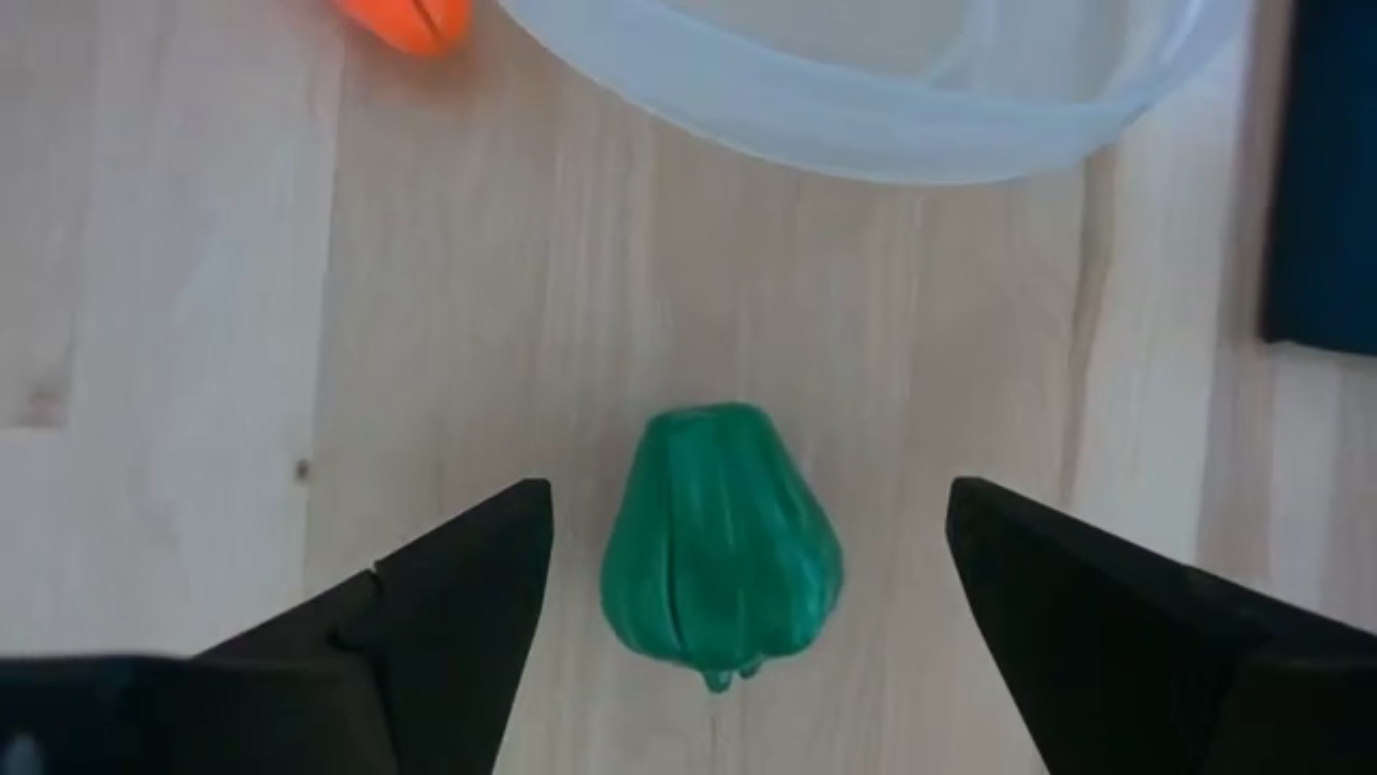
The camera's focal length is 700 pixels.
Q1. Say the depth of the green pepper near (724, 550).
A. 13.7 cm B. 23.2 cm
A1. A. 13.7 cm

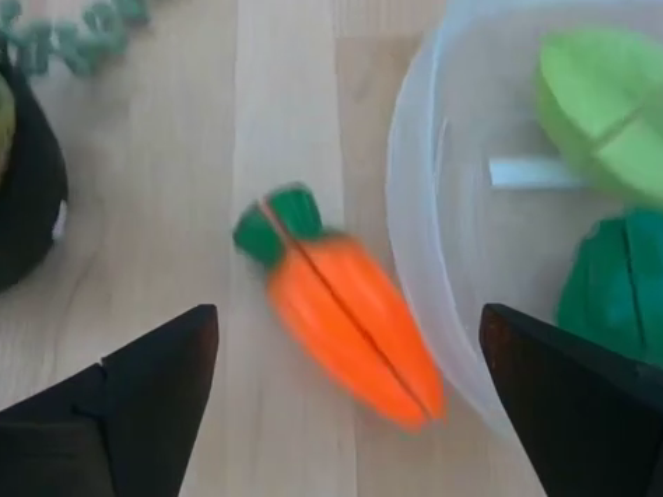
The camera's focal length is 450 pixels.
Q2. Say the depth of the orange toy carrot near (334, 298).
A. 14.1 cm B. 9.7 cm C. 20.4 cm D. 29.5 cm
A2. A. 14.1 cm

